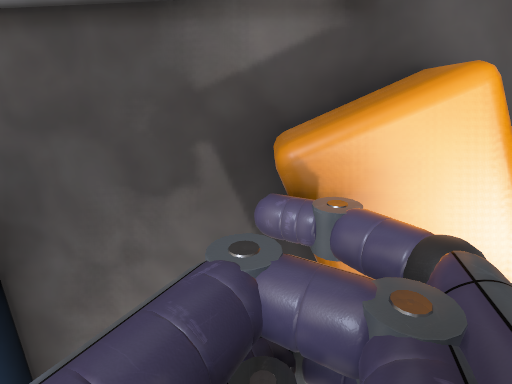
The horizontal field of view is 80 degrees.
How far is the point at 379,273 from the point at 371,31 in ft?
0.443

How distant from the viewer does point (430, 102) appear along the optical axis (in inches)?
4.84

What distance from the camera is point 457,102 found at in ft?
0.400

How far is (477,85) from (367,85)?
61mm

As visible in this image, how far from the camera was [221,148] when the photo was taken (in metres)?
0.187

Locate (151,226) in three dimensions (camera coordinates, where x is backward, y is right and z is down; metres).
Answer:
(-0.205, -0.071, 0.023)

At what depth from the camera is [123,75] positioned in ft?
0.579

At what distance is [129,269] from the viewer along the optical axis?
21.6 centimetres

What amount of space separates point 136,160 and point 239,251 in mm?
137

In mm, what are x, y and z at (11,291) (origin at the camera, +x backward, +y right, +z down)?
(-226, -182, 74)

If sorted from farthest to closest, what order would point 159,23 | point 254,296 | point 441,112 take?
point 159,23, point 441,112, point 254,296

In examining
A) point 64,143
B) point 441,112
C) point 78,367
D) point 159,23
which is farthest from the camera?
point 64,143

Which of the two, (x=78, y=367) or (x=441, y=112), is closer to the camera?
(x=78, y=367)

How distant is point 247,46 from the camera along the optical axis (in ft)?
0.554

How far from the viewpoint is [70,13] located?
16.8 centimetres

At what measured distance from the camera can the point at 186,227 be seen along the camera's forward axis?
204 millimetres

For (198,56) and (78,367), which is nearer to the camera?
(78,367)

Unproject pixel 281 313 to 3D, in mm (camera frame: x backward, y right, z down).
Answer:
(-67, 6, 27)

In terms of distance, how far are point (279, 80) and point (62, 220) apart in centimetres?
17.0

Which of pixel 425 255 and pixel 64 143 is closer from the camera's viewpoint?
pixel 425 255

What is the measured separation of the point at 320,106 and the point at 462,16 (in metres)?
0.085

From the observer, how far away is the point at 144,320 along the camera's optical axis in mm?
55
